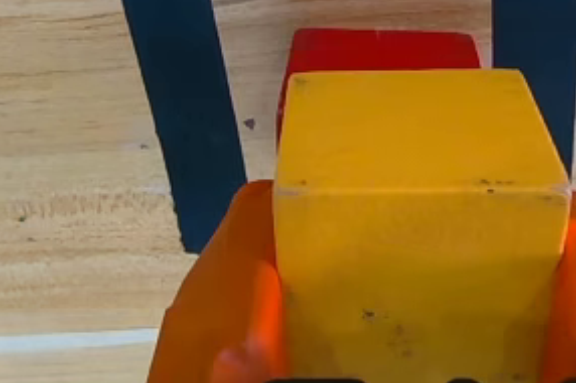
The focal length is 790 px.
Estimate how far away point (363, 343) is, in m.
0.119
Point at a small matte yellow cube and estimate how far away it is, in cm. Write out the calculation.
Pixel: (421, 198)
Opposite edges: (276, 233), (564, 233)
Apparent size = 564 − 276 = 288 px
True size ≈ 4.1 cm
Depth = focal length × true size / apparent size = 790 × 4.1 / 288 = 11.2 cm
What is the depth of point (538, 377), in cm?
12.6
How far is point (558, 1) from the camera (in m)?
0.174
